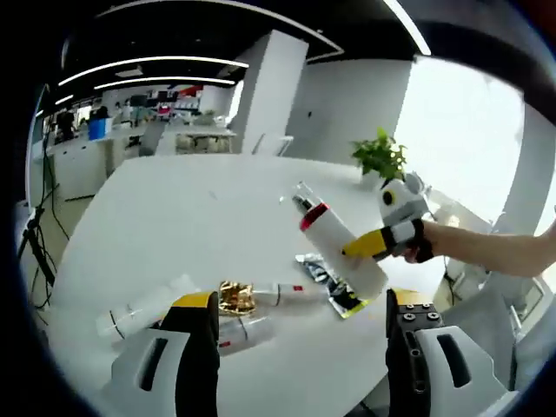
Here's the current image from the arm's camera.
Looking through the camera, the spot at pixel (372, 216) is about 0.671 metres away.
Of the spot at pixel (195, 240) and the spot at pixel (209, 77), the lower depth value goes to the spot at pixel (195, 240).
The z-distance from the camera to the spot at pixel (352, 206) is 0.715 metres.
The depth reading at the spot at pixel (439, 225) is 0.220 metres.
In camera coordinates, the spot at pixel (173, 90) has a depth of 2.942 metres.
